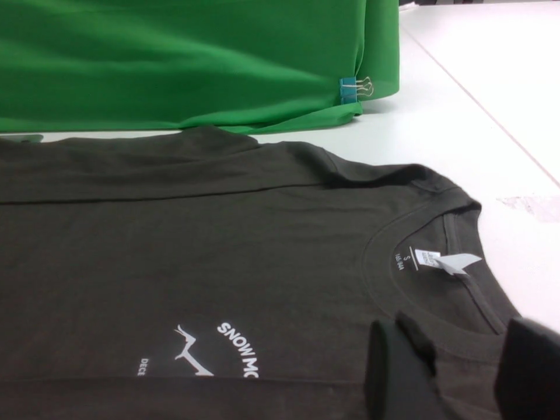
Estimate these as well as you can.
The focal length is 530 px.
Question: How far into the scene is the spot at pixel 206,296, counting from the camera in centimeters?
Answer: 39.3

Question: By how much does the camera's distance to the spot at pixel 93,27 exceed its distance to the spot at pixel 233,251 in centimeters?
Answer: 17.8

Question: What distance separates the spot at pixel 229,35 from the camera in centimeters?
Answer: 63.1

